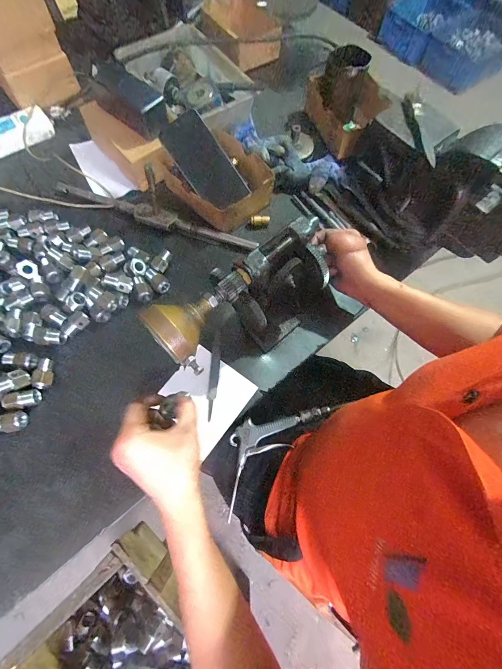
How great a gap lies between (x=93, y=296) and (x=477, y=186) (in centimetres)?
58.7

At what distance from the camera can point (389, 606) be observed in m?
0.169

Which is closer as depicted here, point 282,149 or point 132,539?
point 132,539

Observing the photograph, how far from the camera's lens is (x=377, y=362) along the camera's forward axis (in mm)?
1151

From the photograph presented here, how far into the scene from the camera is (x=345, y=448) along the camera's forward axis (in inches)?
13.29

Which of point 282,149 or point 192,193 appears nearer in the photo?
point 192,193

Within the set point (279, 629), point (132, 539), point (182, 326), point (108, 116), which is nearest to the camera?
point (182, 326)

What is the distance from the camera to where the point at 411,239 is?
0.558 metres

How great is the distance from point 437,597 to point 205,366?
349 mm

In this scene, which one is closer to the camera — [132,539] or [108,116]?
[132,539]

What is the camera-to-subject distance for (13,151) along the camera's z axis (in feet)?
1.888

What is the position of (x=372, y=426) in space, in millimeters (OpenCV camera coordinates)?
(126, 98, 306)

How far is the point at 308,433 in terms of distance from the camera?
19.45 inches

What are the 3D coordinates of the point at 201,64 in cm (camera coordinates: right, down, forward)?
(-10.1, -53.9, 64.6)

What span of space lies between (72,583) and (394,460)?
35.66 inches

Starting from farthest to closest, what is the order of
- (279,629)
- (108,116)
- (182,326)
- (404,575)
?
(279,629)
(108,116)
(182,326)
(404,575)

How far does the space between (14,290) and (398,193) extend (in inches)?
25.60

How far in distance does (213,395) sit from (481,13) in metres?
2.684

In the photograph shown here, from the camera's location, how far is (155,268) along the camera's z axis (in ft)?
1.592

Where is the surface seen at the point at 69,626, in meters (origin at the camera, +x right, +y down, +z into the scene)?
(-0.308, 0.496, 0.462)

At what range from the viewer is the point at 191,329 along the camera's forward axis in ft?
0.897

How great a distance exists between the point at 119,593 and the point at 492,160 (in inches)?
33.01

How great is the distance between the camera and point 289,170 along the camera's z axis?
0.568 m
